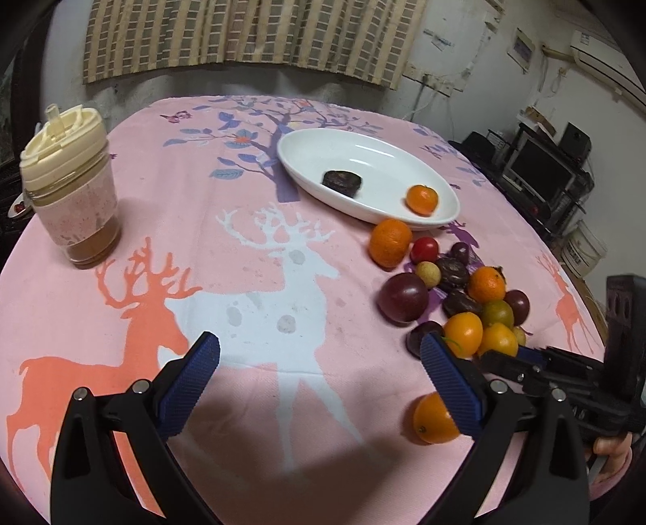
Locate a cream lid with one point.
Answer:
[66, 152]

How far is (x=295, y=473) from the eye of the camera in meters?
0.100

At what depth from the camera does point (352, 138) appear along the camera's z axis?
0.385 m

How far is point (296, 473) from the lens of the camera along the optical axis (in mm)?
100

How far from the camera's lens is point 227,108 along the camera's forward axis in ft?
1.461

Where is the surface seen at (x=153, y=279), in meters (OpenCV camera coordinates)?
(-0.123, 0.010, 0.154)

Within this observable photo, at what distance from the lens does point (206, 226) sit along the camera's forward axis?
205 millimetres

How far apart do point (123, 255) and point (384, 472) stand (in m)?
0.251

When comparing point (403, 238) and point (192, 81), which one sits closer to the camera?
point (403, 238)

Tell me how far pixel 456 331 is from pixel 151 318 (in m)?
0.217

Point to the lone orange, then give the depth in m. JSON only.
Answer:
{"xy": [434, 420], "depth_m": 0.112}

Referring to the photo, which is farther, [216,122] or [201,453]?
[216,122]

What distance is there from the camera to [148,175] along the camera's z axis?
0.234 meters

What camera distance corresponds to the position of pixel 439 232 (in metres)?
0.292

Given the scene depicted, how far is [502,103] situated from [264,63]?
142.2 centimetres

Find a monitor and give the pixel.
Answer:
(541,170)

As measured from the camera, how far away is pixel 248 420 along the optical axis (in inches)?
4.55

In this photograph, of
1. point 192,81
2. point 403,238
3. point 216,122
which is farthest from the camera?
point 192,81

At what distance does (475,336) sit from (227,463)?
0.188m

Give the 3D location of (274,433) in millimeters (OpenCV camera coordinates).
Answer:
(-25, 93, 114)
